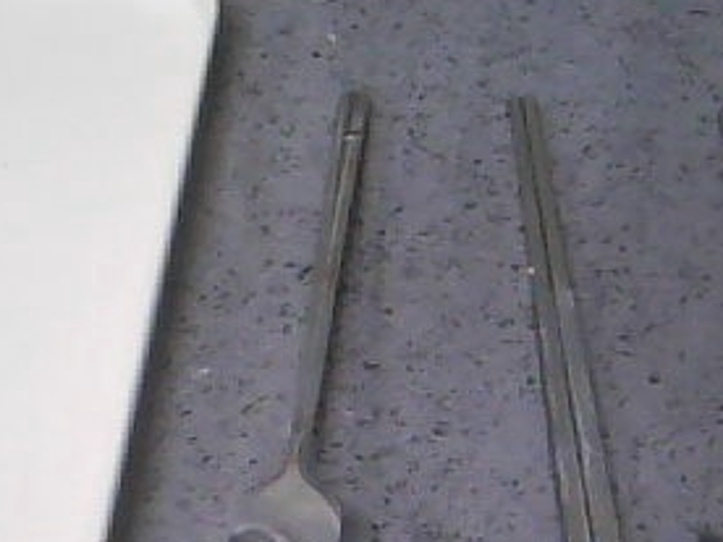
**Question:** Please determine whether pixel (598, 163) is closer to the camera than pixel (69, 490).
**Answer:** no

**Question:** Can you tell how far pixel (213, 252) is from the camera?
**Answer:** 34.5 centimetres

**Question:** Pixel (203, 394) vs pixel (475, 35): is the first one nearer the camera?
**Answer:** yes

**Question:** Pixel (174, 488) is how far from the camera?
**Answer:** 30.0 centimetres

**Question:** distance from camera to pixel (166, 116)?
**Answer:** 37.6 centimetres

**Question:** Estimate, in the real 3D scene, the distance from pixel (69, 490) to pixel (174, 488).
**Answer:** 2.4 centimetres

